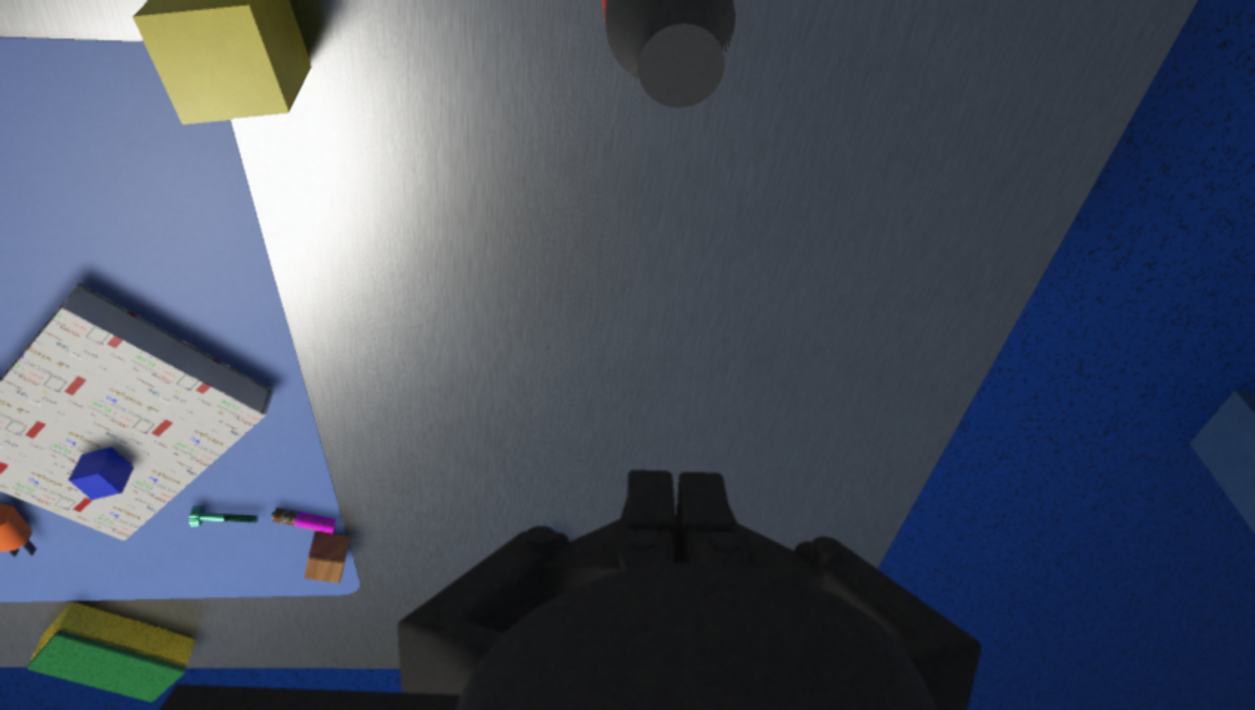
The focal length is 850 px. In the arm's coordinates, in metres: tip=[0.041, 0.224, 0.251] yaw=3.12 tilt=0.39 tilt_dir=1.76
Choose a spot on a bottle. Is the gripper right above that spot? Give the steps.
Bottle: at (672, 45)
Where the gripper would land: (613, 25)
Error right in the picture ≈ 0.018 m
Error up in the picture ≈ 0.005 m (measured parallel to the ground, though from here the point appears below the landing spot)
Picture right, in the arm's axes = (cos(yaw), sin(yaw)) = (cos(3.12), sin(3.12)) = (-1.000, 0.022)
Picture up, in the arm's axes = (-sin(yaw), cos(yaw)) = (-0.022, -1.000)
Move = error right × picture right + error up × picture up = 0.018 × (-1.000, 0.022) + 0.005 × (-0.022, -1.000) = (-0.018, -0.005) m
New position = tip + move = (0.041, 0.224) + (-0.018, -0.005) = (0.023, 0.219) m
Length of the move = √((-0.018)² + (-0.005)²) = 0.019 m
Lined up (within 0.02 m)? 0.019 < 0.02, so yes
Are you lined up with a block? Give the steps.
Block: at (225, 56)
Where the gripper would land: (613, 25)
Error right in the picture ≈ -0.159 m
Error up in the picture ≈ -0.032 m
Picture right, in the arm's axes = (cos(yaw), sin(yaw)) = (cos(3.12), sin(3.12)) = (-1.000, 0.022)
Picture up, in the arm's axes = (-sin(yaw), cos(yaw)) = (-0.022, -1.000)
Move = error right × picture right + error up × picture up = -0.159 × (-1.000, 0.022) + (-0.032) × (-0.022, -1.000) = (0.160, 0.029) m
New position = tip + move = (0.041, 0.224) + (0.160, 0.029) = (0.201, 0.253) m
Length of the move = √(0.160² + 0.029²) = 0.163 m
Lined up (within 0.02 m)? 0.163 ≥ 0.02, so no
